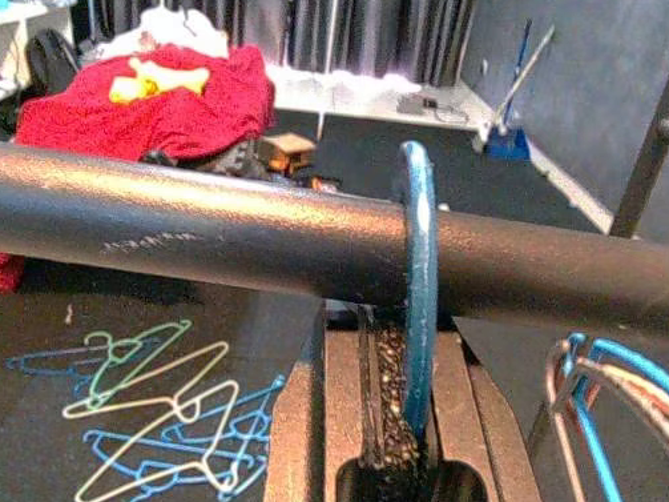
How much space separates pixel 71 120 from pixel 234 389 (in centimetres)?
69.8

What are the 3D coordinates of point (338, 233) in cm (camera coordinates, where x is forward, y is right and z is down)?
(9.3, 0.1, -0.3)

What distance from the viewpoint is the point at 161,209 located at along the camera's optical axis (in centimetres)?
9.5

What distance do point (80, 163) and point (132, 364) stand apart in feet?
3.83

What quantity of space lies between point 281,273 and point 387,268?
0.74 inches

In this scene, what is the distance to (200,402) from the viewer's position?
1.10 meters

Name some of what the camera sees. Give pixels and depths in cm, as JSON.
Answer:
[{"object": "rail", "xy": [164, 232], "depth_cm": 9.5}]

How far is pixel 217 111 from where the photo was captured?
52.03 inches

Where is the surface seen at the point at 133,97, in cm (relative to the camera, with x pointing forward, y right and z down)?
(128.1, -48.3, -36.7)

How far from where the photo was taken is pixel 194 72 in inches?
53.04

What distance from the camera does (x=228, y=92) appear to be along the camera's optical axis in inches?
55.35

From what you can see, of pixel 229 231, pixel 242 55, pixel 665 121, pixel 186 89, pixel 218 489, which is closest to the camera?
pixel 229 231

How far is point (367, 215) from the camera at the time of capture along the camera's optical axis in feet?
0.32

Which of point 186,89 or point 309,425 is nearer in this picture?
point 309,425

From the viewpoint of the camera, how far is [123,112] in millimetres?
1225

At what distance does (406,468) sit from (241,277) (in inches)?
1.76

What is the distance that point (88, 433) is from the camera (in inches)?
39.87

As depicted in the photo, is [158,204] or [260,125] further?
[260,125]
